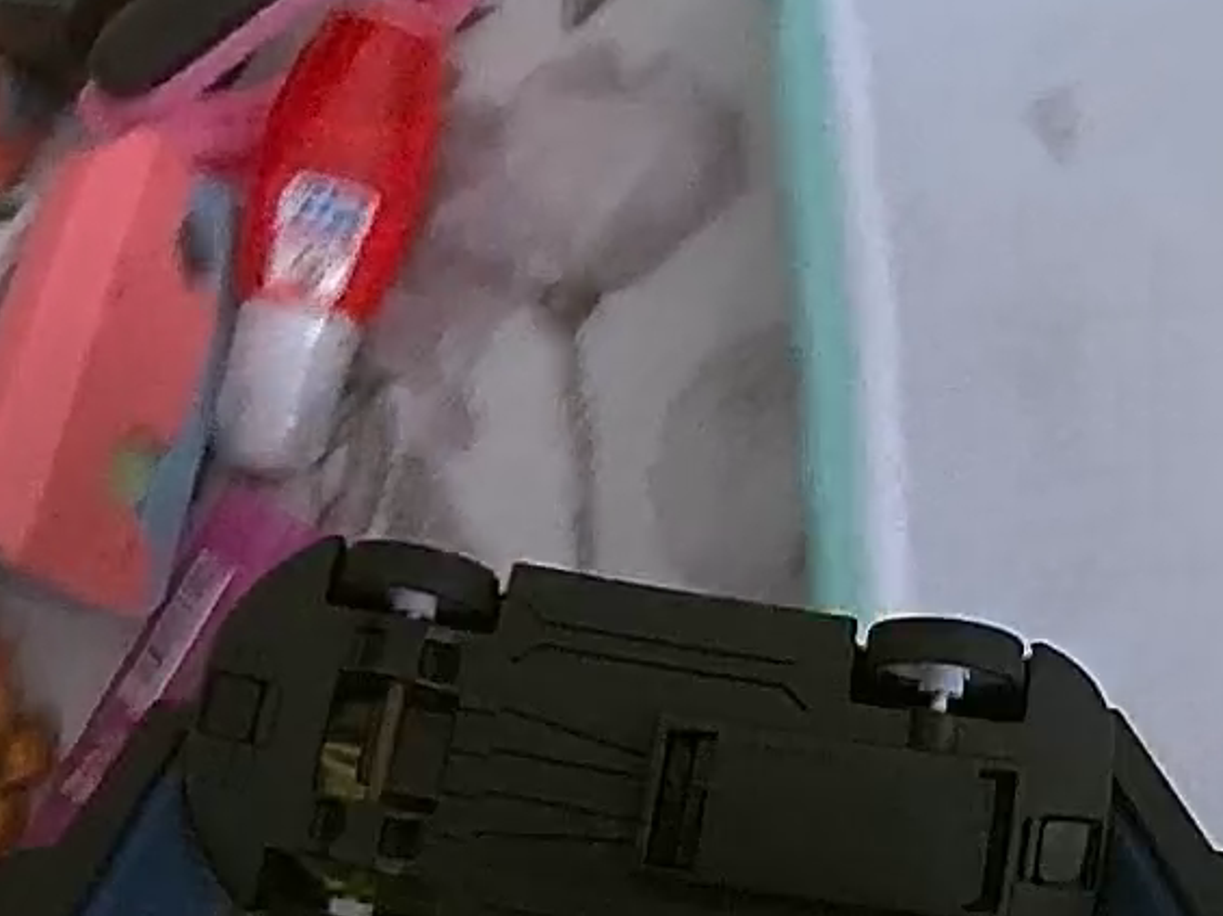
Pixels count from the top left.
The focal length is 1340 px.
The red bottle has a width of 1.0 inches.
Lengthwise, the red bottle comes in at around 3.0 inches.
The image puts the red bottle at a depth of 7.8 inches.
